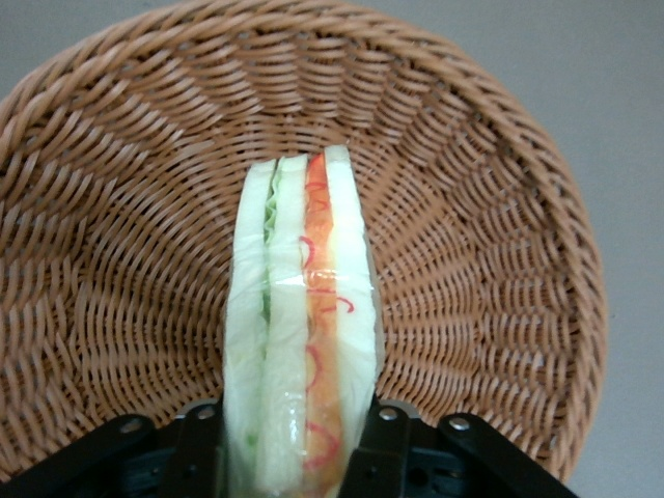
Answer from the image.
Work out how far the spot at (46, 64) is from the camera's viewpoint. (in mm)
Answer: From where the picture was taken, the spot at (46, 64) is about 153 millimeters away.
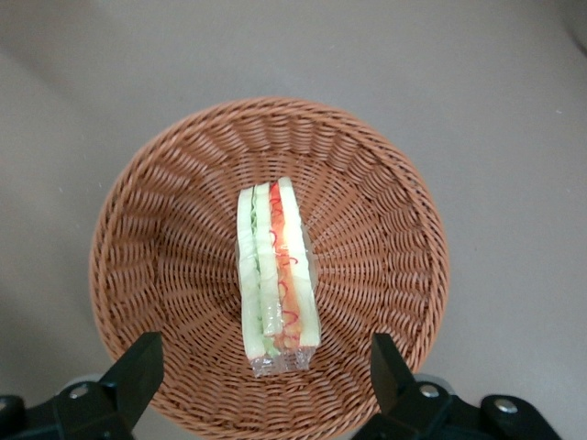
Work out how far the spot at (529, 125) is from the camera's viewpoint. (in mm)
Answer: From where the picture was taken, the spot at (529, 125) is about 350 millimeters away.
